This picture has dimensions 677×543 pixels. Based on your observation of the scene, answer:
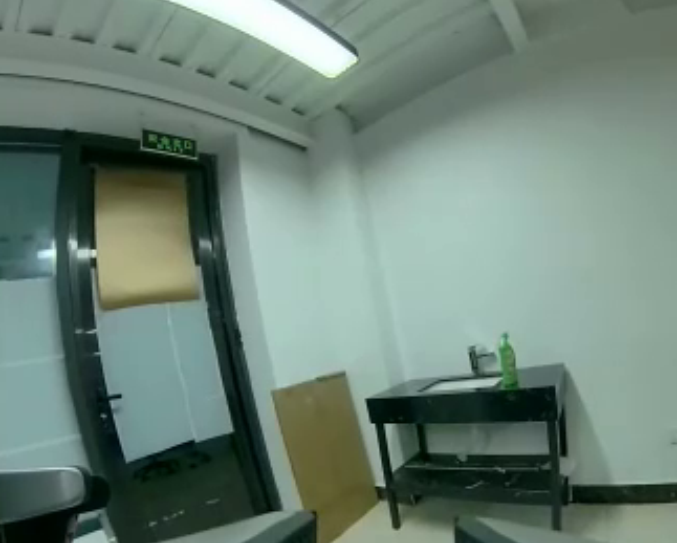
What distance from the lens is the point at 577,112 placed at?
1555 mm

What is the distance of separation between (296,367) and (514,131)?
2044 mm

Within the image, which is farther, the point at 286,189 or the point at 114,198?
the point at 286,189

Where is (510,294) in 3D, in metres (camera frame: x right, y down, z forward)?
(1.017, 0.097, 1.735)

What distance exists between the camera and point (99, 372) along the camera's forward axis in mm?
1568

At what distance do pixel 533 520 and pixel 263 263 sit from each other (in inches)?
92.20

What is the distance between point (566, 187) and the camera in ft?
5.159

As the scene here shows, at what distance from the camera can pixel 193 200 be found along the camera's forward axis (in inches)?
91.71

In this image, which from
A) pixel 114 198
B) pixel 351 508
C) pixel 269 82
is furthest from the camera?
pixel 269 82

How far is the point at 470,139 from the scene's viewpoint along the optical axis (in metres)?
2.007

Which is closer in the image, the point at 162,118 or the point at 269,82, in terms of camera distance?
the point at 162,118

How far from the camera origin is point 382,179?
246.9 centimetres

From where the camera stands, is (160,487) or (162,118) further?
(162,118)

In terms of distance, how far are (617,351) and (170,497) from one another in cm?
276.3

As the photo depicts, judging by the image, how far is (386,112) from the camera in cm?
253.5

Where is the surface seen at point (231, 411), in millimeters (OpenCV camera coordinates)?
(-751, 909, 1971)

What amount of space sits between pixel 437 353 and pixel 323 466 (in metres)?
1.086

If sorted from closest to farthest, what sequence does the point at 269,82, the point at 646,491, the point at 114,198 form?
the point at 646,491 < the point at 114,198 < the point at 269,82

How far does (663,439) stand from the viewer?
1004 millimetres

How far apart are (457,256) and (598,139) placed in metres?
1.099

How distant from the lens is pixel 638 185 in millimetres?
1305

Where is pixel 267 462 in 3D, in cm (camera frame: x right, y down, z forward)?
(-53.9, 128.8, 192.9)

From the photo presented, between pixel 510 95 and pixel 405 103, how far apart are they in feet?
2.596
